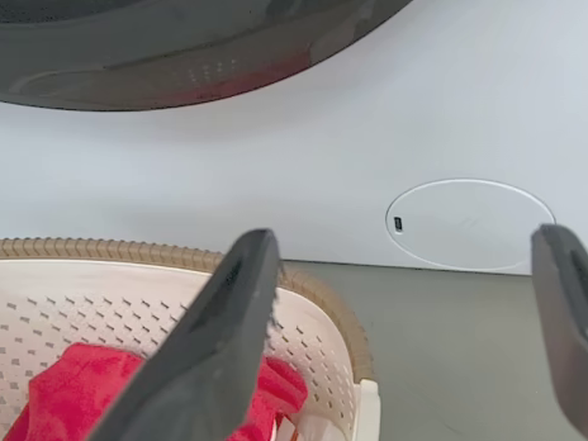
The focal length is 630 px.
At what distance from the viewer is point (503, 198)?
422mm

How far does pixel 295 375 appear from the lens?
394mm

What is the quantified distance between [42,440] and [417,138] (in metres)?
0.32

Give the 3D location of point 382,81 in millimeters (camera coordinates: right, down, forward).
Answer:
(50, -80, 352)

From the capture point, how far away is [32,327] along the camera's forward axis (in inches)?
17.77

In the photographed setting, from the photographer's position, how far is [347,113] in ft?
1.24

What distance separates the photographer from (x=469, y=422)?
1.440ft

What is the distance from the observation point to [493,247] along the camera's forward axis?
18.63 inches

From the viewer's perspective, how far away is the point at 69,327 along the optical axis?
0.46 m

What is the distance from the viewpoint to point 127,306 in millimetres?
440

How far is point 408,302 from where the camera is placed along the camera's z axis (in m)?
0.51

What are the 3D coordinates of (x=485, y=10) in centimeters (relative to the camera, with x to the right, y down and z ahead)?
(9.5, -10.5, 29.8)

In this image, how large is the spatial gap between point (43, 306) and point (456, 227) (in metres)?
0.29

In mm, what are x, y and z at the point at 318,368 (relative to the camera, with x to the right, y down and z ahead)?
(15, 86, 374)
